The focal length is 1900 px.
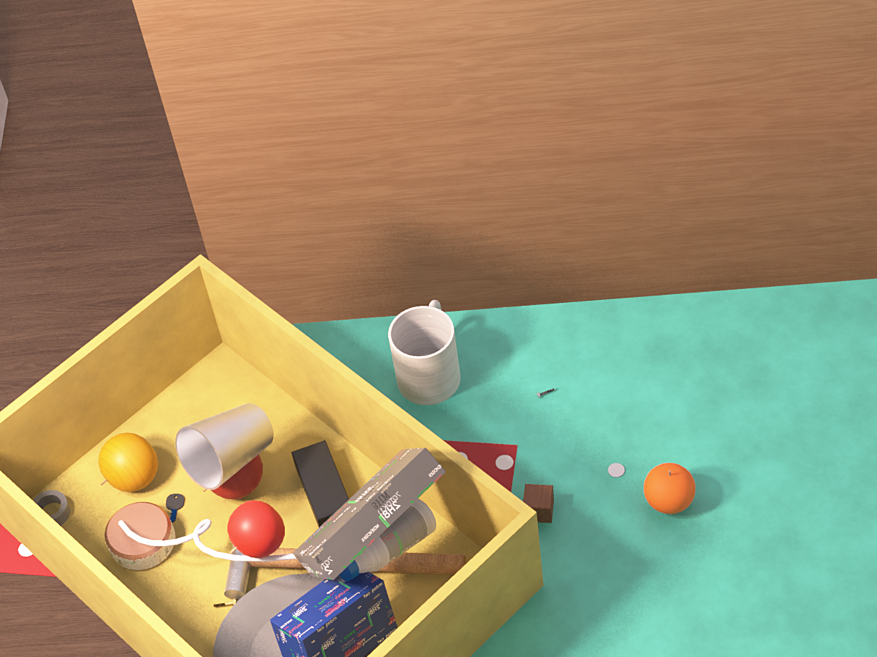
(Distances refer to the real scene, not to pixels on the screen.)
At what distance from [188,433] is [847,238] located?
1.210m

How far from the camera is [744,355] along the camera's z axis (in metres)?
2.524

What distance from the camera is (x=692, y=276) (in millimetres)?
3105

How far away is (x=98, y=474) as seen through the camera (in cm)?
249.8

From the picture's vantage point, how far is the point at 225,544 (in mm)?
2414

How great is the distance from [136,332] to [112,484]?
198 millimetres

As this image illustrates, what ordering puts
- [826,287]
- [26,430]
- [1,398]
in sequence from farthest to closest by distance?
1. [1,398]
2. [826,287]
3. [26,430]

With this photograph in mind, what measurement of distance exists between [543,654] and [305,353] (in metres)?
0.478

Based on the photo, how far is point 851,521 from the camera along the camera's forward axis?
235.6 cm

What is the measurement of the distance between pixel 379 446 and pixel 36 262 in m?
1.407

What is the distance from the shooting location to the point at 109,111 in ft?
12.596

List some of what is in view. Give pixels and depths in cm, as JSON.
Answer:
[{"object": "cube", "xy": [540, 501], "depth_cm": 237.4}]

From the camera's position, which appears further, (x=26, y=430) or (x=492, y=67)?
(x=492, y=67)

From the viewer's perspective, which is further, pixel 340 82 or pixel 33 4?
pixel 33 4

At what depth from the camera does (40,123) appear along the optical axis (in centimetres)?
383.6

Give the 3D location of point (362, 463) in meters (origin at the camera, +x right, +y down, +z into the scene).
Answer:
(-0.098, 0.175, 2.470)

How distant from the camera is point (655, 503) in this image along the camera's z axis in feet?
7.728

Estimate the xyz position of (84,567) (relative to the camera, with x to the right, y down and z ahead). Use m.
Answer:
(-0.416, 0.281, 2.233)
